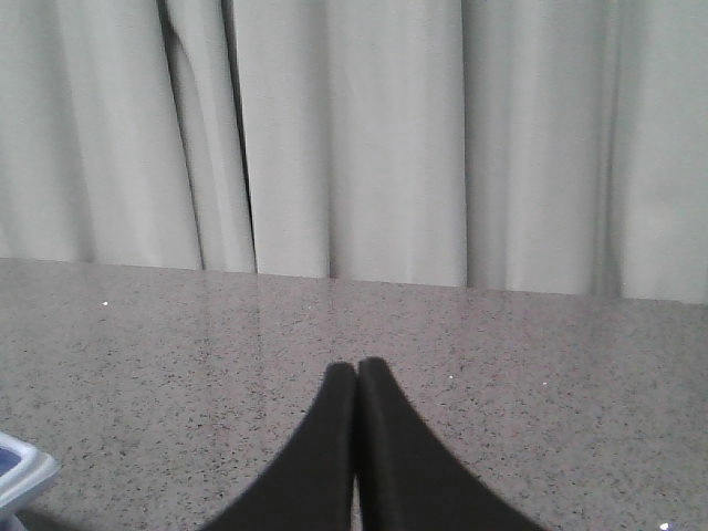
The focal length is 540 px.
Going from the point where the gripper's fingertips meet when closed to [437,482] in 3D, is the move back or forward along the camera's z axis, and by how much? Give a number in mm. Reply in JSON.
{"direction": "back", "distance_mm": 47}

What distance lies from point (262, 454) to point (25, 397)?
0.675ft

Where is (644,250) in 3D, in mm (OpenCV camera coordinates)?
(301, -4, 573)

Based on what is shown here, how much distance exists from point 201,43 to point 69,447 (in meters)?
0.435

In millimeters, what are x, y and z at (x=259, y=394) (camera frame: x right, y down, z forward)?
(-76, 109, 420)

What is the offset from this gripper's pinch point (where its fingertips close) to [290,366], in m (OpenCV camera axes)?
(-0.058, 0.064, 0.343)

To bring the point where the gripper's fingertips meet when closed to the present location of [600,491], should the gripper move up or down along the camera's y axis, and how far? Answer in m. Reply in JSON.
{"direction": "down", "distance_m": 0.107}

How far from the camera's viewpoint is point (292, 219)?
2.140ft

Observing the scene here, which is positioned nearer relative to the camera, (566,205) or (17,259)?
(566,205)

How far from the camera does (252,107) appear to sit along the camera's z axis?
61.7 cm

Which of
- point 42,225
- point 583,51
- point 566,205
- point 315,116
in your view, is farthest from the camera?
point 42,225

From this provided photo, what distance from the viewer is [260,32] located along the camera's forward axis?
0.590m

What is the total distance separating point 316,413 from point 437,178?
52.7 centimetres

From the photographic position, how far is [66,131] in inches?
27.42

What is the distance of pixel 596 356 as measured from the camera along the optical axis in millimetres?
470

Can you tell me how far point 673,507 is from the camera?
0.306 m

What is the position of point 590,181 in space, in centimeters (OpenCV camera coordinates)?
(23.8, -7.4, 55.9)

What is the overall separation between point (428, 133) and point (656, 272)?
28.2 centimetres

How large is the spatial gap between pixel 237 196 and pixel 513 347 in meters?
0.369

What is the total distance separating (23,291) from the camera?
63.6 centimetres

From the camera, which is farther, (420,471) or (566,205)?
(566,205)

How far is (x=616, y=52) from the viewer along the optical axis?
1.731ft

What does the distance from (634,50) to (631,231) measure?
7.10 inches

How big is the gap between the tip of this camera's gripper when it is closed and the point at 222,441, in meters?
0.281

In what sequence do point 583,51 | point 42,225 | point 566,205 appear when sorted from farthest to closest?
point 42,225, point 566,205, point 583,51

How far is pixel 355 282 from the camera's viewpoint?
0.646 metres
